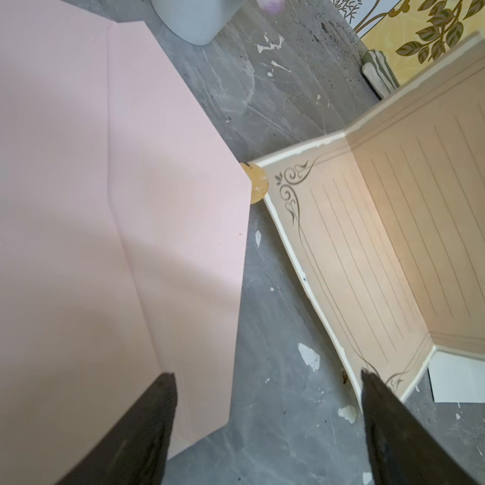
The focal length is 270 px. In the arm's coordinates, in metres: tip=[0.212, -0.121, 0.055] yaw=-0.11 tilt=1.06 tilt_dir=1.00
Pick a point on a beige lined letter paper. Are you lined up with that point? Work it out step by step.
Beige lined letter paper: pixel (420, 235)
Spot straight below the gripper: (201, 383)
Offset right in the picture ≈ 0.173 m
Offset up in the picture ≈ 0.104 m
Picture right, in the arm's axes = (cos(yaw), sin(yaw)) = (cos(-0.11), sin(-0.11)) = (0.994, -0.110)
Picture up, in the arm's axes = (-sin(yaw), cos(yaw)) = (0.110, 0.994)
Move = offset right * picture right + offset up * picture up = 0.173 * (0.994, -0.110) + 0.104 * (0.110, 0.994) = (0.183, 0.084) m
New position = tip + move = (0.212, -0.121) + (0.183, 0.084) = (0.395, -0.037) m
Length of the move = sqrt(0.183^2 + 0.084^2) = 0.201 m
Lined up (within 0.02 m)? 0.201 >= 0.02, so no
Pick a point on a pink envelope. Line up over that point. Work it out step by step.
Pink envelope: pixel (42, 188)
Spot straight below the gripper: (201, 383)
Offset right in the picture ≈ -0.081 m
Offset up in the picture ≈ 0.072 m
Picture right, in the arm's axes = (cos(yaw), sin(yaw)) = (cos(-0.11), sin(-0.11)) = (0.994, -0.110)
Picture up, in the arm's axes = (-sin(yaw), cos(yaw)) = (0.110, 0.994)
Move = offset right * picture right + offset up * picture up = -0.081 * (0.994, -0.110) + 0.072 * (0.110, 0.994) = (-0.073, 0.080) m
New position = tip + move = (0.212, -0.121) + (-0.073, 0.080) = (0.139, -0.041) m
Length of the move = sqrt((-0.073)^2 + 0.080^2) = 0.108 m
Lined up before the move (within 0.02 m)? 0.108 >= 0.02, so no
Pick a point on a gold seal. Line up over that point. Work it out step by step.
Gold seal: pixel (256, 184)
Spot straight below the gripper: (201, 383)
Offset right in the picture ≈ 0.011 m
Offset up in the picture ≈ 0.097 m
Picture right, in the arm's axes = (cos(yaw), sin(yaw)) = (cos(-0.11), sin(-0.11)) = (0.994, -0.110)
Picture up, in the arm's axes = (-sin(yaw), cos(yaw)) = (0.110, 0.994)
Move = offset right * picture right + offset up * picture up = 0.011 * (0.994, -0.110) + 0.097 * (0.110, 0.994) = (0.022, 0.095) m
New position = tip + move = (0.212, -0.121) + (0.022, 0.095) = (0.234, -0.026) m
Length of the move = sqrt(0.022^2 + 0.095^2) = 0.098 m
Lined up before the move (within 0.02 m)? 0.098 >= 0.02, so no
